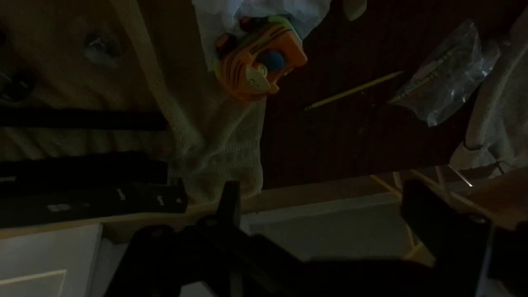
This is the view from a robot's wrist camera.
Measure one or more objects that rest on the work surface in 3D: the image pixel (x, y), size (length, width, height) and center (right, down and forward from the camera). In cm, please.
- clear plastic bag: [100, 45]; [6.0, 4.0, 2.7]; [-19.7, -12.9, 36.8] cm

